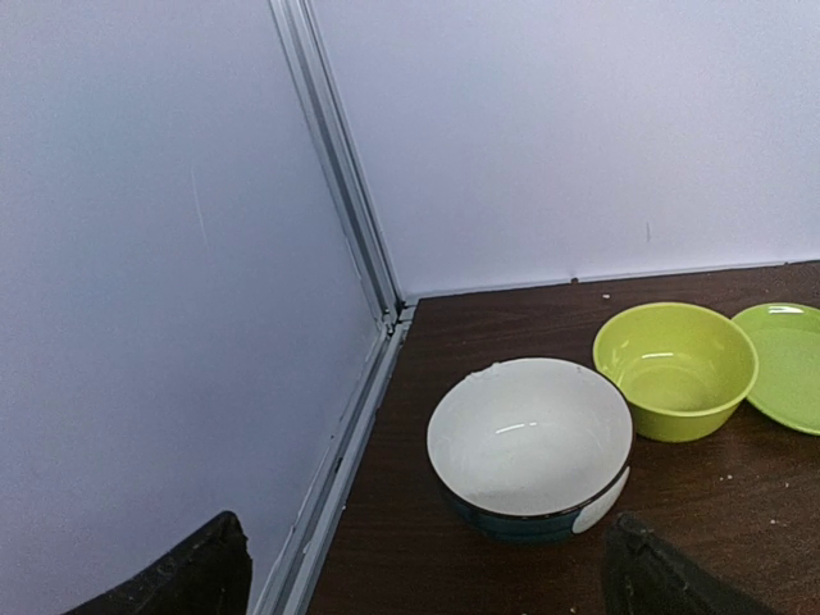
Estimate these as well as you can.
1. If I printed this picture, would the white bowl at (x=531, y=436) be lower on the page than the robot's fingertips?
no
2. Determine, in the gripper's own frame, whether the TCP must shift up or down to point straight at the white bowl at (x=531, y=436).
down
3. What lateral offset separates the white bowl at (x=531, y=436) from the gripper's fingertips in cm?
right: 6.8 cm
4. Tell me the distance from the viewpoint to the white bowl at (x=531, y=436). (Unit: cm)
26.2 cm
